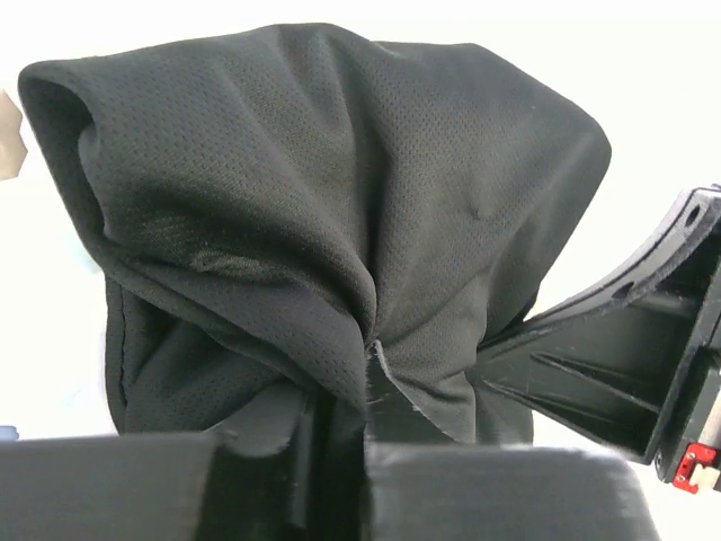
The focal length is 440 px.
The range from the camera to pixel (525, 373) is 0.190 m.
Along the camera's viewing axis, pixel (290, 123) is 0.108 m out.
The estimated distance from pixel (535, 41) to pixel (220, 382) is 0.204 m.
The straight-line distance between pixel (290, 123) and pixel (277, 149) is 0.008 m.
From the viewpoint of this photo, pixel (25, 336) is 0.094 m away.
